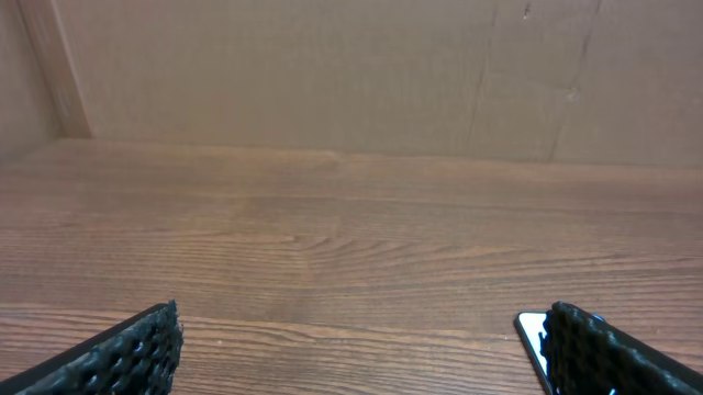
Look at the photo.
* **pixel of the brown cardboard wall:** (352, 76)
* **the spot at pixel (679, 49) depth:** 52.6 centimeters
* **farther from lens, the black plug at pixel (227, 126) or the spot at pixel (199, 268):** Black plug not found
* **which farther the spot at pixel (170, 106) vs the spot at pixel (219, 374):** The spot at pixel (170, 106)
